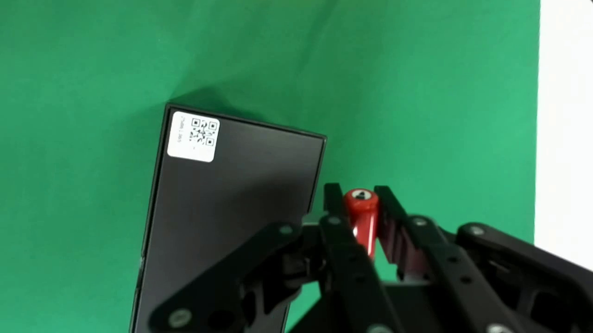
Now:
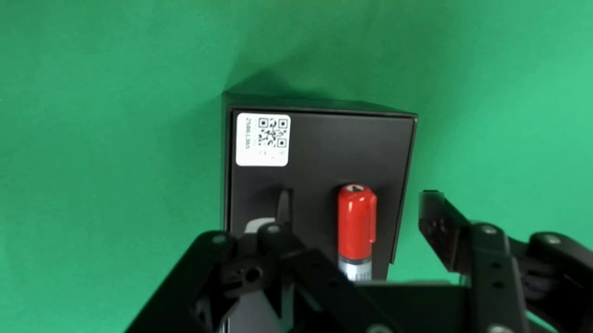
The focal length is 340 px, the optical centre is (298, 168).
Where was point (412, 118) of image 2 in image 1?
[322, 139]
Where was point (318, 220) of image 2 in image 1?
[235, 215]
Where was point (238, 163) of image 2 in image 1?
[169, 153]
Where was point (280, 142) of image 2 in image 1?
[209, 141]
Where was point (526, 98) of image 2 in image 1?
[429, 145]
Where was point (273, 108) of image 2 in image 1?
[205, 112]
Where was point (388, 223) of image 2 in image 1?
hidden
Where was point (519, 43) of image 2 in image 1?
[424, 99]
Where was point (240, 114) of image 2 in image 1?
[176, 112]
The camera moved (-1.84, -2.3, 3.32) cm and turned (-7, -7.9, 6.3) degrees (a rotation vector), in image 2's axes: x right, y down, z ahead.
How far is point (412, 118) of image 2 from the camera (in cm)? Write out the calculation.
Same point in image 1: (322, 139)
Lens distortion: small
Corrected for the turn = (322, 139) rotated by (7, 7.9, -6.3) degrees = (365, 90)
Shift in x = 365 - 412 = -47 px
Pixels from centre = 365 - 298 = 67 px
Depth = (focal length * move right - pixels from centre * move ahead) / shift = (340 * (-1.84) - 67 * 3.32) / (-47) = (-625.6 - 222.44) / (-47) = -848.04 / (-47) = 18.0 cm
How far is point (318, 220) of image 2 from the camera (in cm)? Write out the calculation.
Same point in image 1: (235, 215)
Lens distortion: small
Corrected for the turn = (235, 215) rotated by (7, 7.9, -6.3) degrees = (286, 177)
Shift in y = 177 - 220 = -43 px
Pixels from centre = 177 - 168 = 9 px
Depth = (focal length * move down - pixels from centre * move ahead) / shift = (340 * (-2.3) - 9 * 3.32) / (-43) = (-782 - 29.88) / (-43) = -811.88 / (-43) = 18.9 cm
